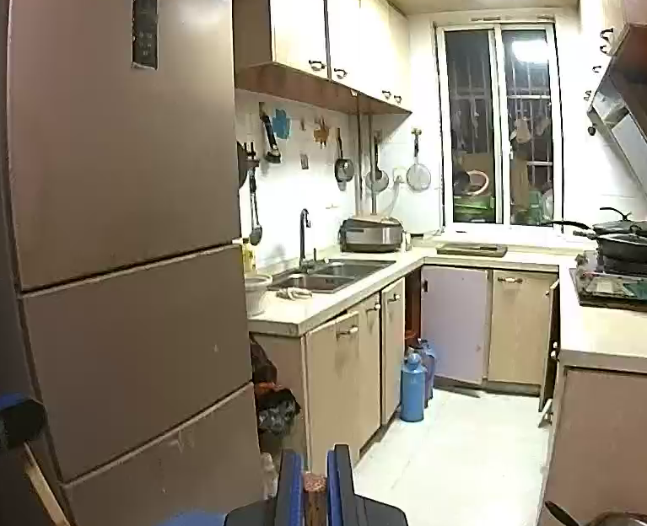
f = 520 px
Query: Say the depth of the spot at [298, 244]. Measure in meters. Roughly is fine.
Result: Roughly 2.72 meters.
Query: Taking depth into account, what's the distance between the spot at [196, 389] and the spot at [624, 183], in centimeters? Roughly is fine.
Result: Looks like 271 centimeters.
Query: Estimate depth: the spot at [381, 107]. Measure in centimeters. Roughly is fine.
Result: Somewhere near 301 centimeters.
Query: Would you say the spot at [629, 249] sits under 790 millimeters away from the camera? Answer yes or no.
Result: no
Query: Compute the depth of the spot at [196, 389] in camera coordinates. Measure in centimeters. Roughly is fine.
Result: Maybe 108 centimeters.
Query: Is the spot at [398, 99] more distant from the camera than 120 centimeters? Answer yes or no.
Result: yes
